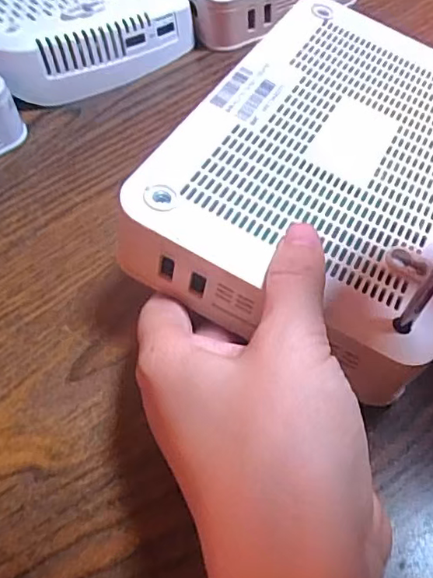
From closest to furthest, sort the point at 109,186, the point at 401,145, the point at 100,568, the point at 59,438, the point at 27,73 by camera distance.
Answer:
1. the point at 100,568
2. the point at 59,438
3. the point at 401,145
4. the point at 109,186
5. the point at 27,73

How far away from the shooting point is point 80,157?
30.5cm

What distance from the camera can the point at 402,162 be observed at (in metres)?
0.227

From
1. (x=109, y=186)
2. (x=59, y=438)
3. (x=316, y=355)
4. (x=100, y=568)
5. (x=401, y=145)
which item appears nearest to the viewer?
(x=316, y=355)

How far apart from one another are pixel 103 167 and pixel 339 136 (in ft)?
0.425

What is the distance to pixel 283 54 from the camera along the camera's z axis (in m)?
0.252

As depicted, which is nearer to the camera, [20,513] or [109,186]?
[20,513]

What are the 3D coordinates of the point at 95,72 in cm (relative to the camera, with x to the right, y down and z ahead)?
(-6.9, -12.5, 32.9)

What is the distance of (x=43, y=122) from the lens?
321 mm

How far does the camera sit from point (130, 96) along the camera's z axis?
0.334m

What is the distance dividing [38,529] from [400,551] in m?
0.117

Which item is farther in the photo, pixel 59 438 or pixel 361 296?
pixel 59 438

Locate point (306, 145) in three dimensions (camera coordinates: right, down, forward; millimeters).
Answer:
(36, -57, 222)

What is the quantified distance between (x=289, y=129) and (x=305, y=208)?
0.042 m

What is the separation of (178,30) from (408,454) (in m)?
0.276

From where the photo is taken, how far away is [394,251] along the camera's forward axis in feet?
0.654

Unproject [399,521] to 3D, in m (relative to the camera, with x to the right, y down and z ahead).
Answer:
(0.061, 0.077, 0.185)

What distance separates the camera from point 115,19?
0.323m

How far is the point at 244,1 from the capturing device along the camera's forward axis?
339 millimetres

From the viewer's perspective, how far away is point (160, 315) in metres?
0.190

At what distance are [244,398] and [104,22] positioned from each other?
262 millimetres

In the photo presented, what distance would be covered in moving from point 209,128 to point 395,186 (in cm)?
7.6

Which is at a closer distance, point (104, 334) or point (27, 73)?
point (104, 334)
